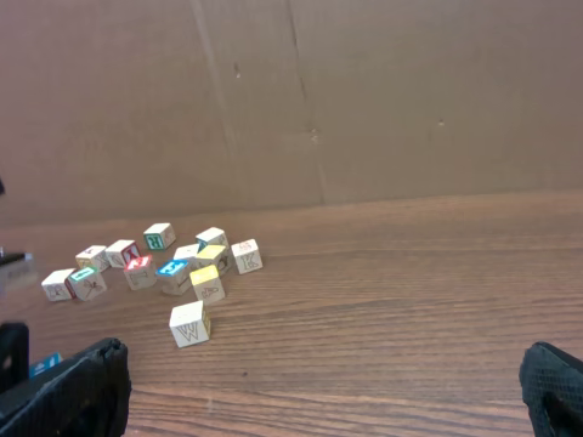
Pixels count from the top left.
Query: To pick up the whitish wooden cube at (190, 322), how wide is it across?
[A] 22 millimeters
[B] 34 millimeters
[C] 54 millimeters
[D] 14 millimeters
Result: [B] 34 millimeters
Query: Which of the whitish wooden cube at (190, 322) and the pale picture cube at (160, 234) is the camera farther from?
[A] the pale picture cube
[B] the whitish wooden cube
Result: [A] the pale picture cube
